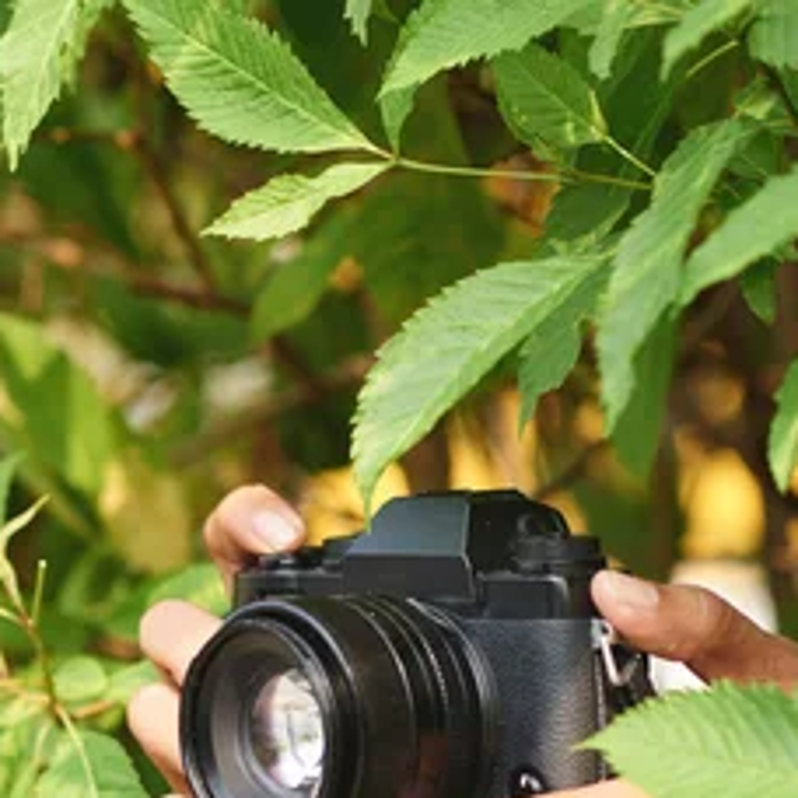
Query: How far away from the viewer does the black camera at pixel (404,677) sit?
[a] 0.950 m
[b] 0.511 m
Result: [a]
Query: Find the distance between the black camera at pixel (404,677) and the lens barrel at pixel (334,722). In m, please.
Result: 0.029 m
